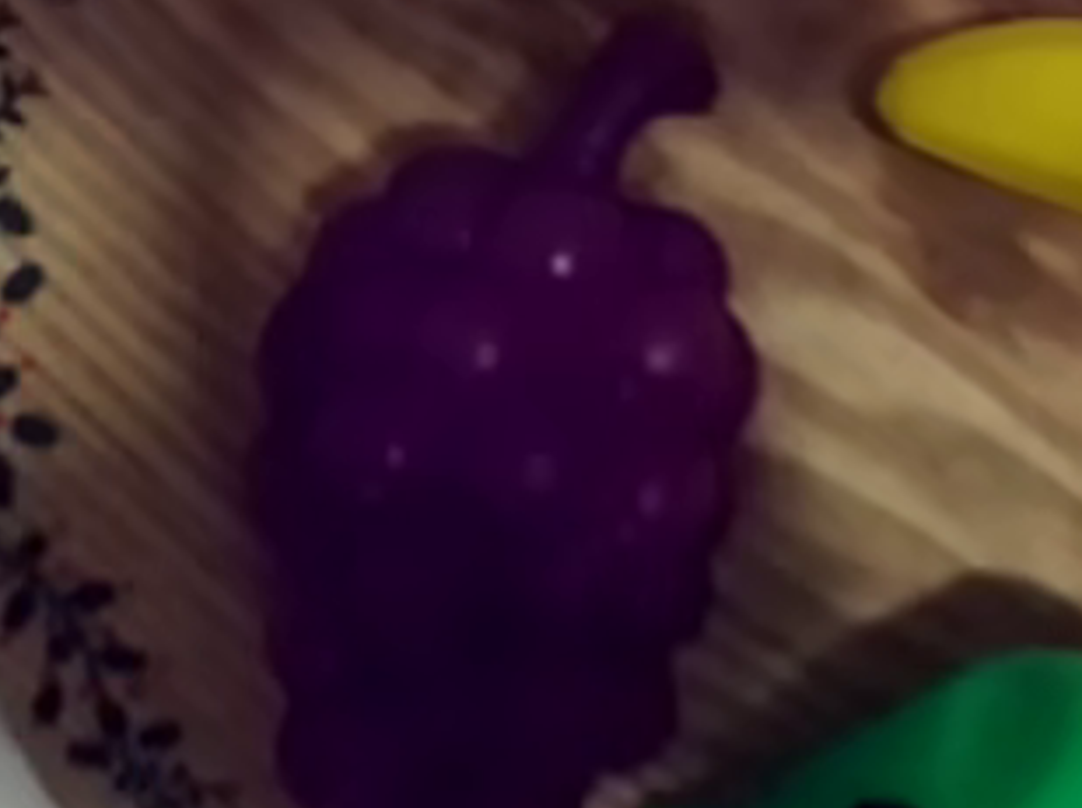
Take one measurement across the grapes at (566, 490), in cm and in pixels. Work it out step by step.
Actual size ≈ 5.9 cm
Opposite edges: (259, 518), (736, 475)
Size in pixels = √((736 − 259)² + (518 − 475)²) = 479 px
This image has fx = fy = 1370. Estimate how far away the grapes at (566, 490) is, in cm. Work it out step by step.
Distance = focal length × actual size ÷ size in pixels = 1370 × 5.9 ÷ 479 = 16.9 cm
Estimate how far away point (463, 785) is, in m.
0.169
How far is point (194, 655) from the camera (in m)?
0.202
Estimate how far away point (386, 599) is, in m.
0.162
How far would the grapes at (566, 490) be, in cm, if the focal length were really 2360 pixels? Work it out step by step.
Distance = focal length × actual size ÷ size in pixels = 2360 × 5.9 ÷ 479 = 29.1 cm
